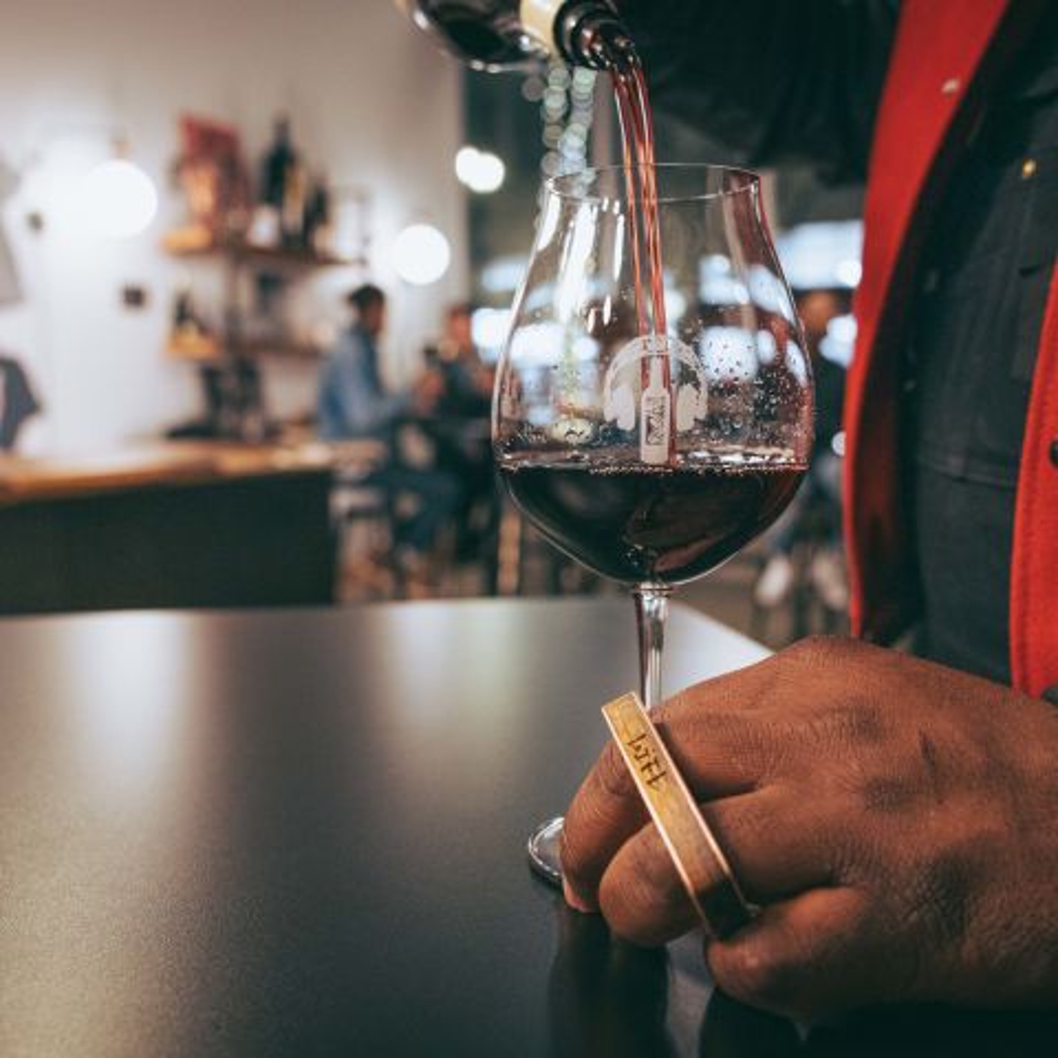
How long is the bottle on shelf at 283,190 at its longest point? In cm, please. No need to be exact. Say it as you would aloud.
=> thirty centimetres
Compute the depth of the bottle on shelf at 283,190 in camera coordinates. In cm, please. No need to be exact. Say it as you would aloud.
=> three hundred ninety-three centimetres
